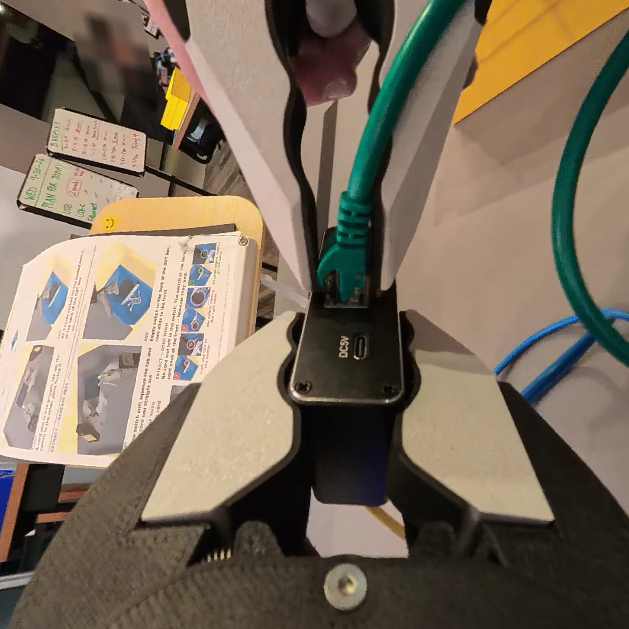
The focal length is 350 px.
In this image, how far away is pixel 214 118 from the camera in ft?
8.105

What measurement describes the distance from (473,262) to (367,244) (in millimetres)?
305

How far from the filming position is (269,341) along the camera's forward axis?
0.109 metres

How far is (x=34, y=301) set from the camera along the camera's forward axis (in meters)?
0.530

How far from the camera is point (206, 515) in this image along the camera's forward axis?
6.1cm

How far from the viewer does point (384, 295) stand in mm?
105

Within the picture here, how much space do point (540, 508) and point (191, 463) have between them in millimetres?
67

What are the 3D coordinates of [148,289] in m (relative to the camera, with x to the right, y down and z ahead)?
(-0.200, -0.026, 0.458)

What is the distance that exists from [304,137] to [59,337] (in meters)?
0.602

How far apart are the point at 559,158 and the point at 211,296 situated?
0.382m

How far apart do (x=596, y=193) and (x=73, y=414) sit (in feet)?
1.872

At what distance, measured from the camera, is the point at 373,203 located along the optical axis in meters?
0.089

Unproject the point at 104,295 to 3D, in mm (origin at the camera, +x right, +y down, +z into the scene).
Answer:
(-257, -18, 467)

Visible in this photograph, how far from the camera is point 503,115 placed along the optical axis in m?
0.367

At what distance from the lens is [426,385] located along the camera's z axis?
0.284 ft

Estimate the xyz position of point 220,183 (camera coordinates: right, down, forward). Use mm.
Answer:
(-1076, -1516, 4461)

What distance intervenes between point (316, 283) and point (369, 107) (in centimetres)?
4.6

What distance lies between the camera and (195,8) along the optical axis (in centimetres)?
8.6
